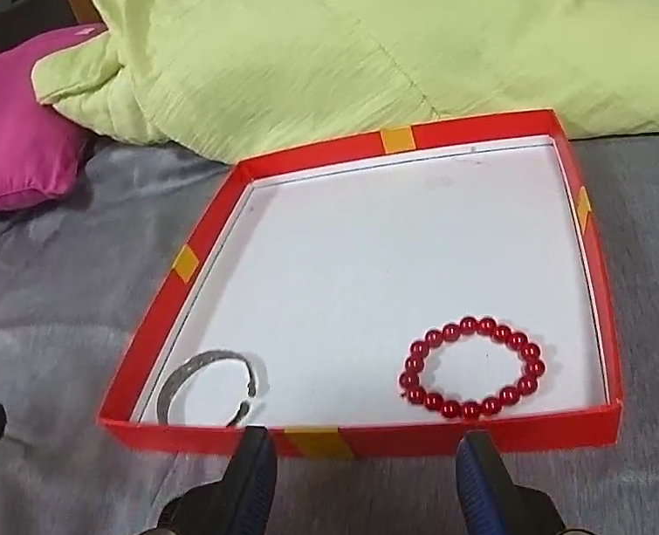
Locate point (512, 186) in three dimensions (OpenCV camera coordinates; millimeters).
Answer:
(126, -57, 355)

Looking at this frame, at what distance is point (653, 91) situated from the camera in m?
0.339

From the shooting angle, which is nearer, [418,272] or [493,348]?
[493,348]

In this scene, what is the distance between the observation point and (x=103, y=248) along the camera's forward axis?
20.33 inches

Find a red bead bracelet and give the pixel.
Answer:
(472, 369)

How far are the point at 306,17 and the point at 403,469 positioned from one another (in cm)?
38.1

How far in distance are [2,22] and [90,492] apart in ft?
3.724

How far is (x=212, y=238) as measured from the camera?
1.354ft

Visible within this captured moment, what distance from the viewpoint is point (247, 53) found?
45.8cm

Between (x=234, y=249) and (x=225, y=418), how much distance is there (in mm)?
163

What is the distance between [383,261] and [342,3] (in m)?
0.248

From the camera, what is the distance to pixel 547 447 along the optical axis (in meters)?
0.203

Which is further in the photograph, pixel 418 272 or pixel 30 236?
pixel 30 236

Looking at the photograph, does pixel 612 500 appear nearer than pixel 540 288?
Yes

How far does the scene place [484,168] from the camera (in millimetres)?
382

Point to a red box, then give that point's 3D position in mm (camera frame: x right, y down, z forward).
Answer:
[169,337], at (-107, 46, 347)

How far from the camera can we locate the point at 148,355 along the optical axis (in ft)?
1.072

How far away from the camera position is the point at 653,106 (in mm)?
344

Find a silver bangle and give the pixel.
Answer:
[217, 398]

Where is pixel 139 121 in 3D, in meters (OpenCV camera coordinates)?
(-0.207, -0.160, 0.544)
